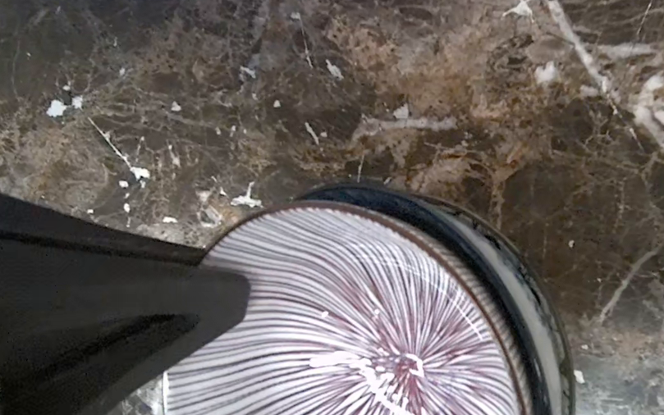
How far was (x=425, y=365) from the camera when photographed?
17.5 centimetres

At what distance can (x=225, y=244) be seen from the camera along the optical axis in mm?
171

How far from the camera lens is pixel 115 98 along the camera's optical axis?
1.009 ft

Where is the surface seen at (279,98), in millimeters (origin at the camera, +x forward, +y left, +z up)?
(265, 19, 45)

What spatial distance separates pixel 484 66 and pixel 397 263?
10.0 cm

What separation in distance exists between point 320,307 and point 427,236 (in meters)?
0.057

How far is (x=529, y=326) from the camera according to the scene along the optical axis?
0.416 feet

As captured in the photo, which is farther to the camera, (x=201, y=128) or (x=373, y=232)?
(x=201, y=128)

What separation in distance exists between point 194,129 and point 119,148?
0.042m

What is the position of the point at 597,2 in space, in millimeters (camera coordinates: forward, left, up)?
(198, -101, 75)

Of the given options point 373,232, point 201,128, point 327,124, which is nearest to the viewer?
point 373,232

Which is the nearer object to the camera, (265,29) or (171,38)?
(265,29)

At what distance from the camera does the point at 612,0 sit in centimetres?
19.5

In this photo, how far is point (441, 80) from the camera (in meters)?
0.228

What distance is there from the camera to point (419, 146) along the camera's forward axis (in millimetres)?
232

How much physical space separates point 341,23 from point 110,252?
0.139 metres

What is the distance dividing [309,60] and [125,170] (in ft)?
0.344

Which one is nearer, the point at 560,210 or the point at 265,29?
the point at 560,210

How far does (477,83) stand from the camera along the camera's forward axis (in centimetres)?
22.1

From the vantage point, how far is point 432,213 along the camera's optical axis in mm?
146

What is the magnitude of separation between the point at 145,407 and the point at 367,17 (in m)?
0.198

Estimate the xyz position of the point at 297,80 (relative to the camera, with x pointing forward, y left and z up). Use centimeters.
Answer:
(26.1, 1.1, 5.1)

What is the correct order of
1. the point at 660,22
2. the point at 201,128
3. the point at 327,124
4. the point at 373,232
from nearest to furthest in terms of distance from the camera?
the point at 373,232
the point at 660,22
the point at 327,124
the point at 201,128
